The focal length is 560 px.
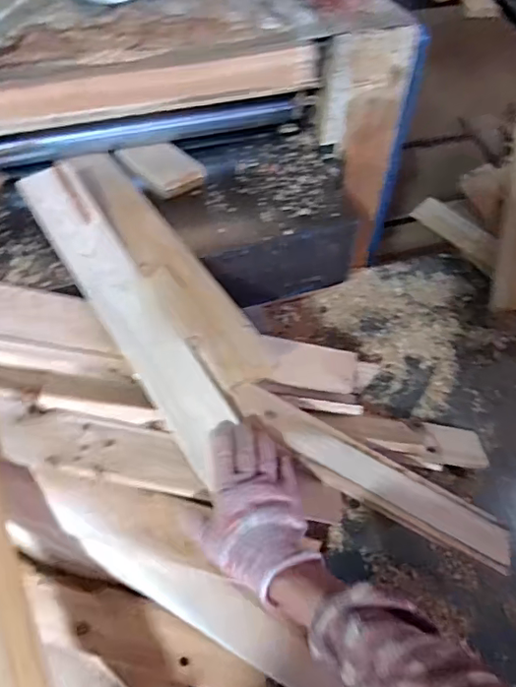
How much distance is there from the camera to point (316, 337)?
0.969 metres

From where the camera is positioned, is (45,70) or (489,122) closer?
(45,70)

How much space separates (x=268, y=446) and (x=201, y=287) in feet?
0.666

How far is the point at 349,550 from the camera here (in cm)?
74.5

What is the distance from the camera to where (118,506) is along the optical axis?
613 mm

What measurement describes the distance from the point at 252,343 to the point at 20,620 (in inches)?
13.54

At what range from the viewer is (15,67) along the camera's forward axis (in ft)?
2.152

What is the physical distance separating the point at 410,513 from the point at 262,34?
2.083 feet

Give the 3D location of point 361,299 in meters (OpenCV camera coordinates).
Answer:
(0.189, -0.080, 1.017)

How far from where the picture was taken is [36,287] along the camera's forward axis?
67.2 cm

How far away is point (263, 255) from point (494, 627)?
1.815 feet

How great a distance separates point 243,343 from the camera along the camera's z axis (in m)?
0.620

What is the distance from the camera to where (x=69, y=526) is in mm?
597

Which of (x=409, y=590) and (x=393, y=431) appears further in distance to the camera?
(x=393, y=431)

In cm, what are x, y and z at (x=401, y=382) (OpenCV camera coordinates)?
(23.6, 6.4, 91.8)

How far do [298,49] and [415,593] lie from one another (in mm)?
724

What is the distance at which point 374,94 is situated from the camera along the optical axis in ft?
2.651

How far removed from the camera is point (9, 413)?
618 mm

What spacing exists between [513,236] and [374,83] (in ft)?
1.322

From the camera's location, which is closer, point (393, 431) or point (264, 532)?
point (264, 532)

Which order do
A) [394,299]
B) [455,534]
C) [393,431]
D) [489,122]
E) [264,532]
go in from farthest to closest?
[489,122]
[394,299]
[393,431]
[455,534]
[264,532]

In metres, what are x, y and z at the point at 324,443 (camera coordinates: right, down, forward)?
(0.081, 0.122, 0.679)

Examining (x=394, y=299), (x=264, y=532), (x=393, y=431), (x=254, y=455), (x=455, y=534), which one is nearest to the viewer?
(x=264, y=532)
